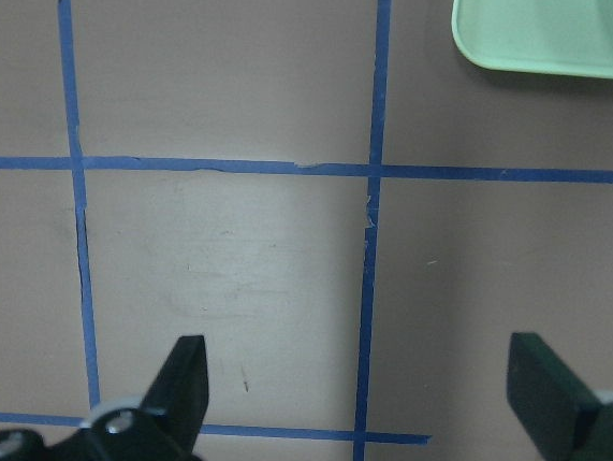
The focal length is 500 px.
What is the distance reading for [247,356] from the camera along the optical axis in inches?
17.15

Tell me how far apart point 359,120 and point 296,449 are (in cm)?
29.4

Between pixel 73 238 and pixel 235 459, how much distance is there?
0.797ft

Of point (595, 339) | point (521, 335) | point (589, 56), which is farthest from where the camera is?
point (595, 339)

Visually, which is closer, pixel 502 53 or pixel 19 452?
pixel 19 452

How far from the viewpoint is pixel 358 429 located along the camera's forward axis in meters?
0.45

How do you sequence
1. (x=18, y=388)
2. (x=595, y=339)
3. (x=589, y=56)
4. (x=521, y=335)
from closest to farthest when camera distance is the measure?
(x=521, y=335) → (x=589, y=56) → (x=595, y=339) → (x=18, y=388)

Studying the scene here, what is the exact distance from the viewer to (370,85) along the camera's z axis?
14.90 inches

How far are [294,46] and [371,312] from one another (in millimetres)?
220

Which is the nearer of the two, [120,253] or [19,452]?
[19,452]

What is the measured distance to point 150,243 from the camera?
41.8 cm

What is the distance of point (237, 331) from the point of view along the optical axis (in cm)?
43.1

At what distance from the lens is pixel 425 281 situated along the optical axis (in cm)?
41.0

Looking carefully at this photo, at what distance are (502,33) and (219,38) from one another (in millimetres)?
210

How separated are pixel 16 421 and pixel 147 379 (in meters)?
0.14

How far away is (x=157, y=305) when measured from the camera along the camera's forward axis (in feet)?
1.41

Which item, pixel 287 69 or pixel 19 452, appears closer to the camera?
pixel 19 452

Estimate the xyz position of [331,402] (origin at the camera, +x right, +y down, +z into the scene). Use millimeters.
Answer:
(22, 151, 441)

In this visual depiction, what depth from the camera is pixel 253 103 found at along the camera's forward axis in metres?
0.39

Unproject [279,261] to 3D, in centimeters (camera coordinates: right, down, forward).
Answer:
(-2.2, 2.6, 41.4)

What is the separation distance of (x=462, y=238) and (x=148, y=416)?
0.34 meters

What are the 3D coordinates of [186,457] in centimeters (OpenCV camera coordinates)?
(-2.0, 3.7, 8.3)

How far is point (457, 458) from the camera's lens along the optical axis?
0.45 meters
